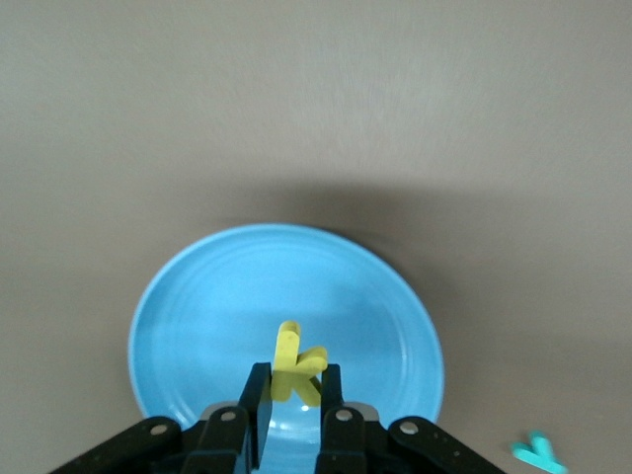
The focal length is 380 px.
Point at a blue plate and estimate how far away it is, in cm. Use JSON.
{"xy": [211, 311], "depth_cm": 25.6}
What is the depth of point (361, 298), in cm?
24.3
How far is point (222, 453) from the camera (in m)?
0.09
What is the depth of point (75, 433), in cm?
30.1
